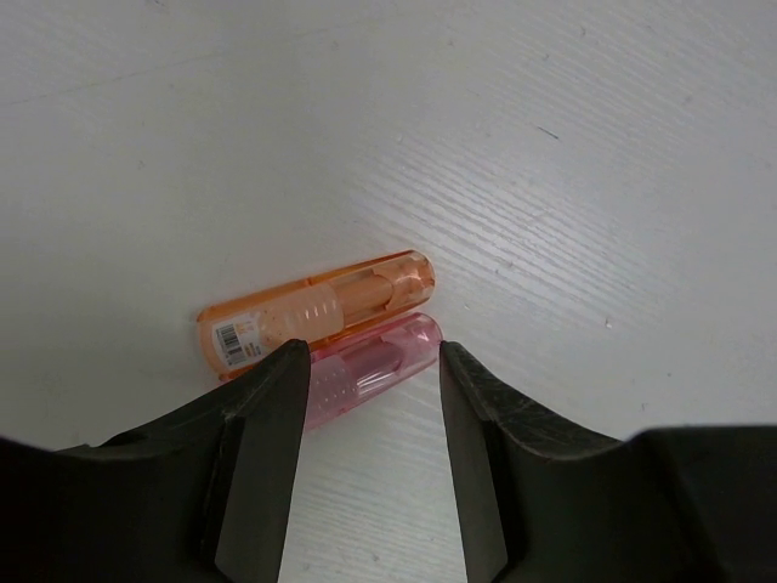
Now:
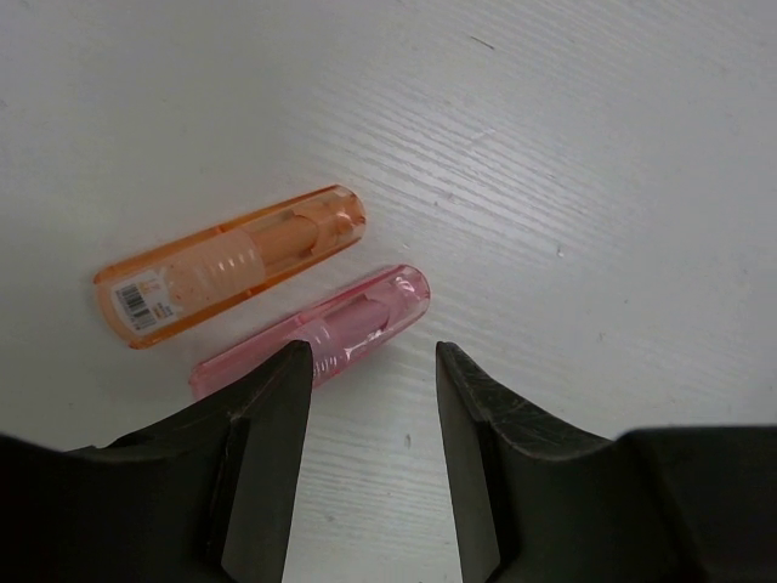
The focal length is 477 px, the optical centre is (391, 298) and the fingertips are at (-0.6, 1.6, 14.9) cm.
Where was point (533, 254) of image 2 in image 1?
[582, 323]
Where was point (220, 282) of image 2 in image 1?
[304, 328]
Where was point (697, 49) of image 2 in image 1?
[743, 145]
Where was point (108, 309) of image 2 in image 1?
[207, 344]
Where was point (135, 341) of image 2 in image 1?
[224, 374]
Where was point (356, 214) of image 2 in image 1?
[426, 276]
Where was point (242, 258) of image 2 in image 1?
[325, 308]
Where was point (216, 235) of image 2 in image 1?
[305, 286]
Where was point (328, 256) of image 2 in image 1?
[399, 312]
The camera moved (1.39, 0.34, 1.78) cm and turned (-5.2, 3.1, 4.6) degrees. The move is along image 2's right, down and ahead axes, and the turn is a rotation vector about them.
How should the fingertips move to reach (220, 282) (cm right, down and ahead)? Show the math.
Same point in image 1: (304, 328)
Lens distortion: small
With the camera's turn undone = (304, 328) rotated by (5.2, -3.1, -4.6) degrees = (278, 293)
Disparity in x = 278 - 220 = 58 px
Pixels from centre = 278 - 391 = -113 px
Depth = (focal length * move right - pixels from centre * move ahead) / disparity = (477 * 1.39 - (-113) * 1.78) / 58 = (663.03 - (-201.14)) / 58 = 864.17 / 58 = 14.9 cm
Right of the camera = (x - centre x) * depth / focal length = (220 - 391) * 14.9 / 477 = -5.3 cm
Down from the camera = (y - centre y) * depth / focal length = (282 - 298) * 14.9 / 477 = -0.5 cm
Offset = (right, down, depth) - fingertips = (-5.3, -0.5, 14.9) - (-0.6, 1.6, 14.9) = (-4.7, -2.1, 0.0) cm
Between the fingers? no
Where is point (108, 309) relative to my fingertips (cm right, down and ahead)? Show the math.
Same point in image 1: (207, 344)
Lens distortion: small
With the camera's turn undone = (207, 344) rotated by (5.2, -3.1, -4.6) degrees = (181, 317)
Disparity in x = 181 - 108 = 73 px
Pixels from centre = 181 - 391 = -210 px
Depth = (focal length * move right - pixels from centre * move ahead) / disparity = (477 * 1.39 - (-210) * 1.78) / 73 = (663.03 - (-373.8)) / 73 = 1036.83 / 73 = 14.2 cm
Right of the camera = (x - centre x) * depth / focal length = (108 - 391) * 14.2 / 477 = -8.4 cm
Down from the camera = (y - centre y) * depth / focal length = (309 - 298) * 14.2 / 477 = 0.3 cm
Offset = (right, down, depth) - fingertips = (-8.4, 0.3, 14.2) - (-0.6, 1.6, 14.9) = (-7.8, -1.3, -0.7) cm
Between the fingers? no
